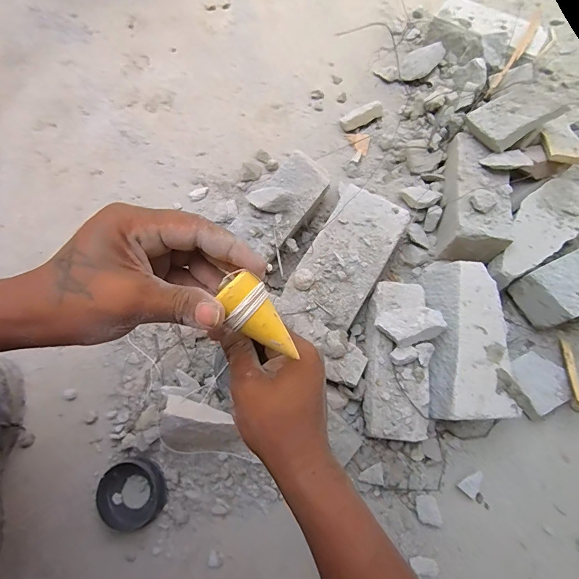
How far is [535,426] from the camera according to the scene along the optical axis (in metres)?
0.556

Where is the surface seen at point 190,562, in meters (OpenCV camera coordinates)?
(-0.126, 0.343, 0.493)

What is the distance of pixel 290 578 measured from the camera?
19.63 inches

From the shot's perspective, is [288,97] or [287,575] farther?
[288,97]

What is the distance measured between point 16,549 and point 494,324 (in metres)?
0.688

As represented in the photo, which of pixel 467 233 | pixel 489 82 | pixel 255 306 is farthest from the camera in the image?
pixel 489 82

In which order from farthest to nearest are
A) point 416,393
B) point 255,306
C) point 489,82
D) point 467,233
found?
point 489,82 → point 467,233 → point 416,393 → point 255,306

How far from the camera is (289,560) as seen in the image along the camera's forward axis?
504mm

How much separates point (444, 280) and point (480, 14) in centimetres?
57.3

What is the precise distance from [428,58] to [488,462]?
0.688m

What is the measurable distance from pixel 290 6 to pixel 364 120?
39.5 cm

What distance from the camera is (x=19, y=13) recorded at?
815mm

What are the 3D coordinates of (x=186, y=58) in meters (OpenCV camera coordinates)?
(-0.221, -0.498, 0.800)

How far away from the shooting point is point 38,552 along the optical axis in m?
0.495

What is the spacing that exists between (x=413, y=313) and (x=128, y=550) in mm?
471

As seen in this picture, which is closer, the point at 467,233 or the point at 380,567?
the point at 380,567

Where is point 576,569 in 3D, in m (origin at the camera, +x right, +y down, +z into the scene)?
(0.355, 0.346, 0.505)

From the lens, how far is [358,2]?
85.4cm

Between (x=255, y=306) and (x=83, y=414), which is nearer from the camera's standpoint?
(x=255, y=306)

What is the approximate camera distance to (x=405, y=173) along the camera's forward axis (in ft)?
2.195

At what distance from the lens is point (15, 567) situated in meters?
0.491

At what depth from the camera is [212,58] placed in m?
0.797

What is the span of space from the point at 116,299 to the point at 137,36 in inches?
34.20
